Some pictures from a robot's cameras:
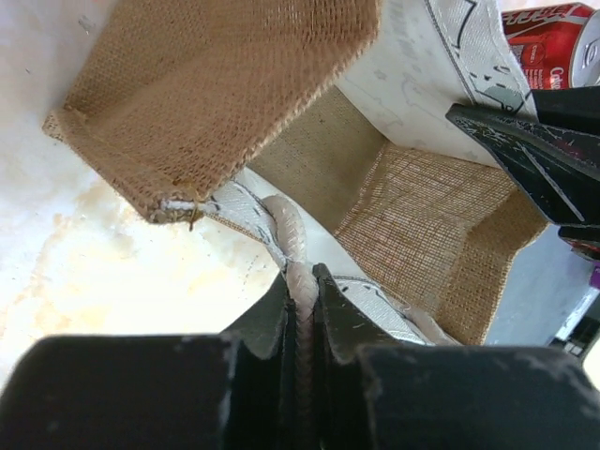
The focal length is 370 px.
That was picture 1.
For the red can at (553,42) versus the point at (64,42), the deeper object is the red can at (553,42).
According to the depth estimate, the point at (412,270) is 25 cm from the camera.
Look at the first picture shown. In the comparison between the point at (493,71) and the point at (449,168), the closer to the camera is the point at (493,71).
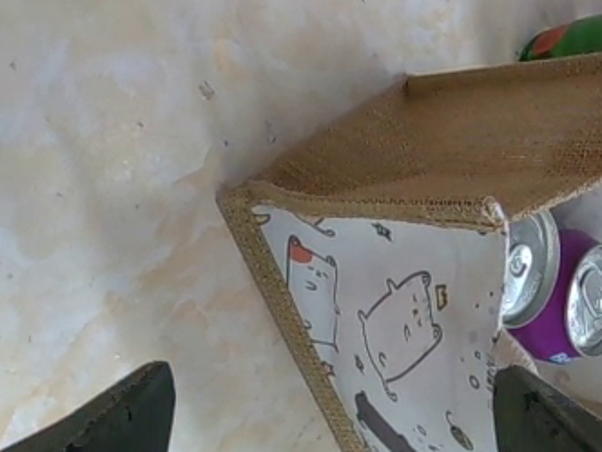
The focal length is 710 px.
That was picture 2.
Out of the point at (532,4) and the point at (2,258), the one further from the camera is the point at (532,4).
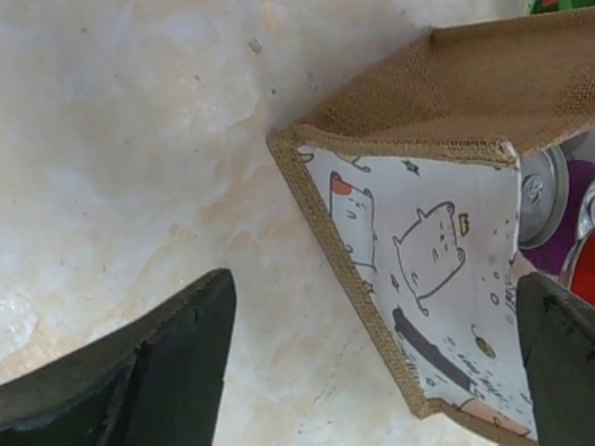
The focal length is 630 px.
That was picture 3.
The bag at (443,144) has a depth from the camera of 23 cm.
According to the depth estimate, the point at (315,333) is 36 cm from the camera.
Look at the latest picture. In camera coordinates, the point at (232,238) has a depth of 33 cm.
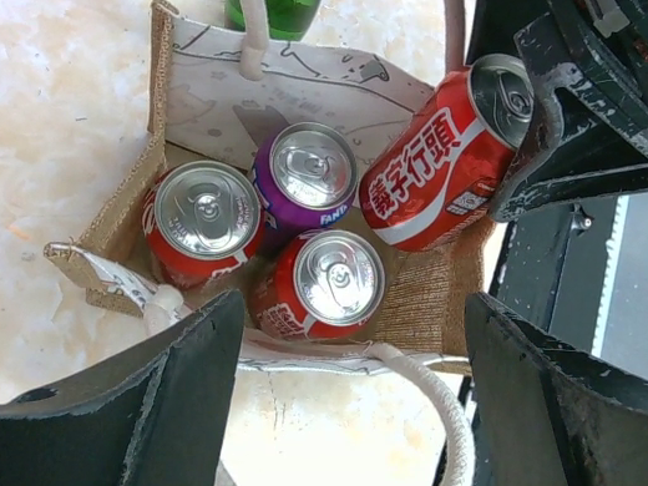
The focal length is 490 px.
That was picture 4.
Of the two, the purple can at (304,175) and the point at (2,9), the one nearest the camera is the purple can at (304,175).
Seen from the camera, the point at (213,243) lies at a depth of 25 cm.
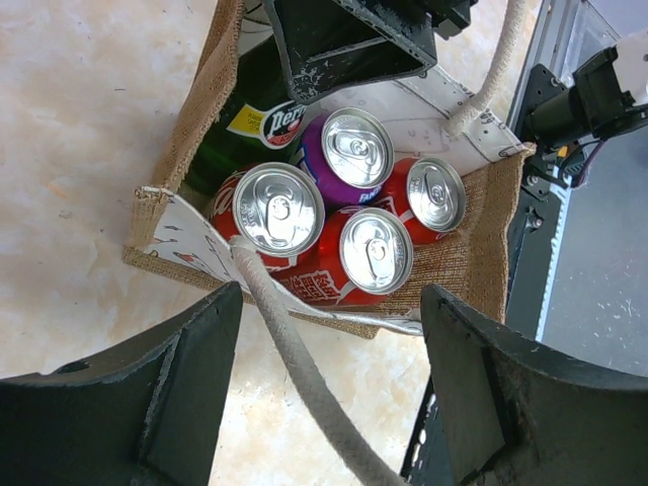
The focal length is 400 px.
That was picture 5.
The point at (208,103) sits 18 cm from the camera.
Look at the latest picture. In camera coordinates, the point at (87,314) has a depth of 27 cm.
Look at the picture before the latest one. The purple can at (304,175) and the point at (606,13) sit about 18 cm from each other.
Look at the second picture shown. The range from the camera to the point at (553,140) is 28 cm.
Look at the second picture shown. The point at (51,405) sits 29 cm from the camera.
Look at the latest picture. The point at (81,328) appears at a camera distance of 26 cm.
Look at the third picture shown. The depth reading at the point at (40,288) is 28 cm.
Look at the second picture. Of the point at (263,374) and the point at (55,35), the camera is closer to the point at (55,35).
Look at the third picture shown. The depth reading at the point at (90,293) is 30 cm.
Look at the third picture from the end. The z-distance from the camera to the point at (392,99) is 33 cm.
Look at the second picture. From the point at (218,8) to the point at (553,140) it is 16 cm.
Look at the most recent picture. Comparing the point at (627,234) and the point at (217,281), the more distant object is the point at (627,234).
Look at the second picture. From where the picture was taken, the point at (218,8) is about 33 cm away.
